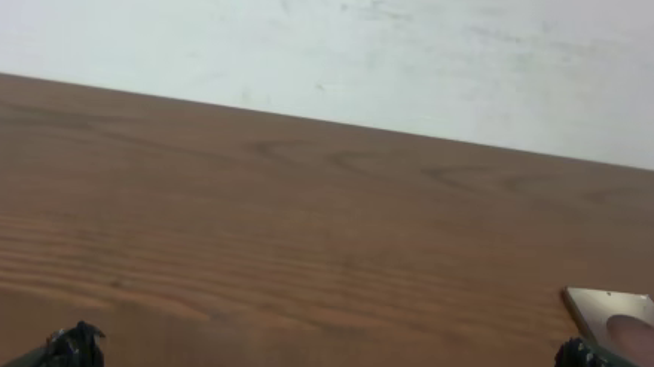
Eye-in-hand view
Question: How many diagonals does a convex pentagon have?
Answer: A convex pentagon has five diagonals.

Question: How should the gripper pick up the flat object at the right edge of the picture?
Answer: Gently, by its opposite edges.

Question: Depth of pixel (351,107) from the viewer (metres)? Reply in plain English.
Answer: Its depth is about 0.621 meters.

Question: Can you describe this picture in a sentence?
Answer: A brown wood-grain surface fills most of the view, with a pale, marked surface beyond it, a flat metallic-looking object with a reddish-brown round area at the lower right, and dark gripper tips at the bottom corners.

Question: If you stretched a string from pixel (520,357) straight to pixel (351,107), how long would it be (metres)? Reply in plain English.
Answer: Roughly 0.378 meters in a straight line.

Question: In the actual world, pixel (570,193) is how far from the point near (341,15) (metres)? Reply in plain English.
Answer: Straight line: 0.334 meters.

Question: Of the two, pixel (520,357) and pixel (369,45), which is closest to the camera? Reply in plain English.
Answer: Looks like pixel (520,357).

